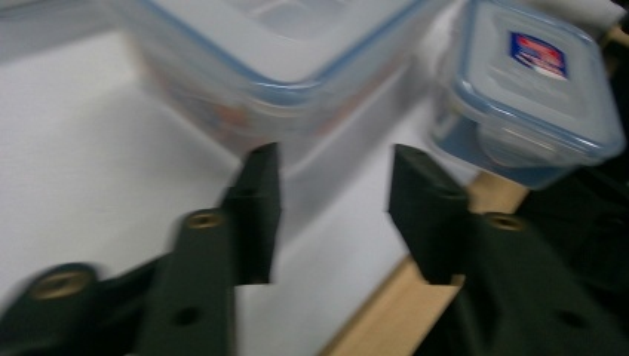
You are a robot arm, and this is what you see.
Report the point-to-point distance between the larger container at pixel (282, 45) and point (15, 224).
about 5.2 inches
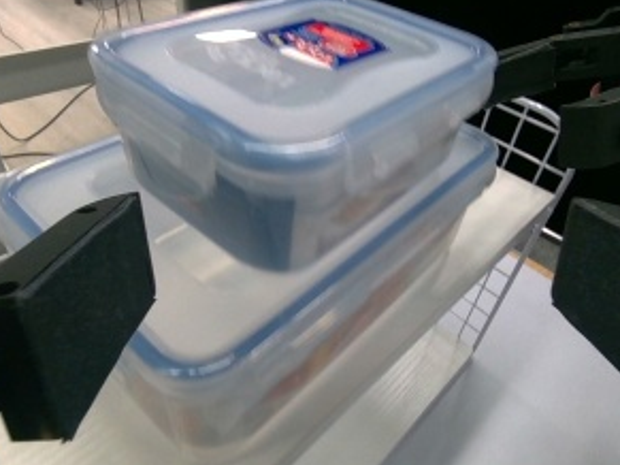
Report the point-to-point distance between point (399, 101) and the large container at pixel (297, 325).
about 2.8 inches
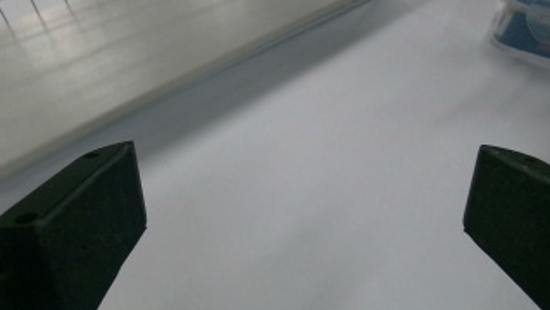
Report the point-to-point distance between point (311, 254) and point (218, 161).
about 3.4 inches
